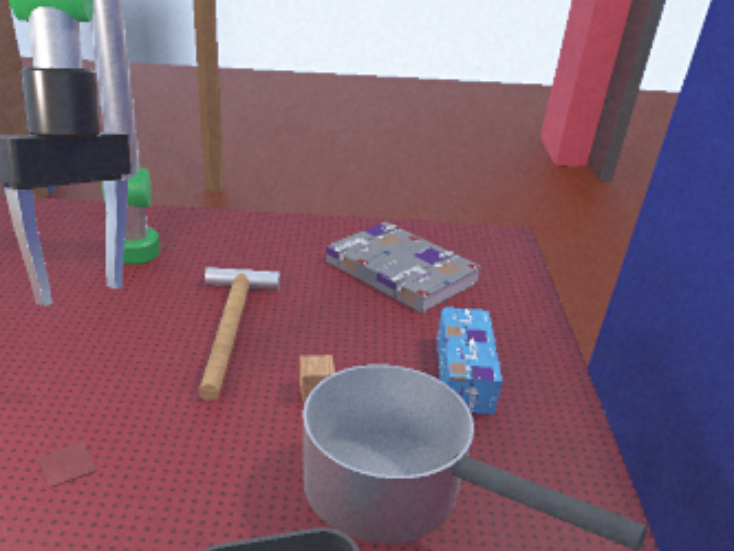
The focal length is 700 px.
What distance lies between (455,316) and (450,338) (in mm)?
53

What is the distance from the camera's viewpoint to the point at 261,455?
763mm

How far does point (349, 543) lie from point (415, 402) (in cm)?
20.9

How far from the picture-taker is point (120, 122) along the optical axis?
101.5 cm

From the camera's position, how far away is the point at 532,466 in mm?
784

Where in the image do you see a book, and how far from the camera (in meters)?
(404, 265), 1.107 meters

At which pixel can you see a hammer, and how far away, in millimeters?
(230, 320), 944 millimeters

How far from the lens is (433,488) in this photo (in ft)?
2.116

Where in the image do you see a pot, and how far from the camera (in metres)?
(411, 441), 0.796 metres

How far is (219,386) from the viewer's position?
833mm

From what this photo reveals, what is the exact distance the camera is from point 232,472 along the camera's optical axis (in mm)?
736

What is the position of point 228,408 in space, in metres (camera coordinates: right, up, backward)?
(-0.167, -0.160, -0.826)

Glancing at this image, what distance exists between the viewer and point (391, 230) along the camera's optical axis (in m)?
1.210

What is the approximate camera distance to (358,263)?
110.6 centimetres

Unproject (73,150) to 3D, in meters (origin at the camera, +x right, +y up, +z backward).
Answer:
(-0.287, 0.121, -0.689)
